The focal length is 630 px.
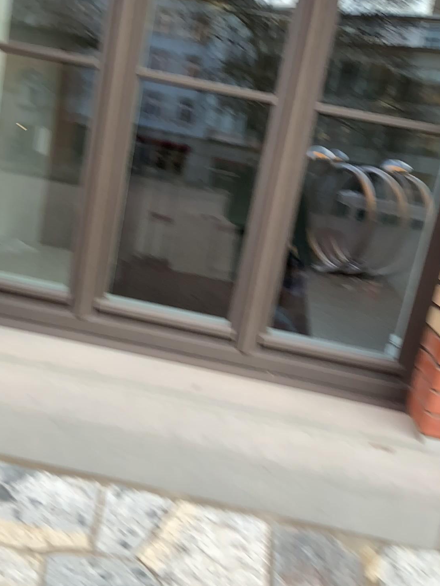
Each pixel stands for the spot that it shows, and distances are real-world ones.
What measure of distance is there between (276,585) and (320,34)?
1.69 m

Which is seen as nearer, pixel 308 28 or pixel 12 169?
pixel 308 28

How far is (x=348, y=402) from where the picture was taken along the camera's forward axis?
2039mm

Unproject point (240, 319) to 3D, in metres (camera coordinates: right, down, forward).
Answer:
(0.07, 0.09, 2.13)

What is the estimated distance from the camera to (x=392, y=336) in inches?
90.4

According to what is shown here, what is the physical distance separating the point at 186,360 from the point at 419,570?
95cm

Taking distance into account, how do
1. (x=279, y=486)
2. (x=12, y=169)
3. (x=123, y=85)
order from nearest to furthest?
(x=279, y=486), (x=123, y=85), (x=12, y=169)

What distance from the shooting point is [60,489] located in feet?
6.37

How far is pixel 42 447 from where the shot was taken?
191 centimetres

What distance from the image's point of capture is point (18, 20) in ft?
13.5

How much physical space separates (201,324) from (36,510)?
0.78m

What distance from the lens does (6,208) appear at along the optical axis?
454 cm

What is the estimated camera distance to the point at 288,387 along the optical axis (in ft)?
6.78

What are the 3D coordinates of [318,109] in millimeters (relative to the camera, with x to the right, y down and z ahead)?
(319, -597, 2063)

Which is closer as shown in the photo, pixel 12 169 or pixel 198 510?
pixel 198 510

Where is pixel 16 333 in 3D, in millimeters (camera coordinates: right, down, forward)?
(-667, 134, 2083)

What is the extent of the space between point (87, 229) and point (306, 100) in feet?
2.67

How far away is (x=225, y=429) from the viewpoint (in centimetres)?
189

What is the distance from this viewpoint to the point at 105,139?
2024mm

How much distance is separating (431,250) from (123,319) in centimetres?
105

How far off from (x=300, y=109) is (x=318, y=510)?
1.22 meters

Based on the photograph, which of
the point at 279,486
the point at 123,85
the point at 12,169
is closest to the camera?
the point at 279,486
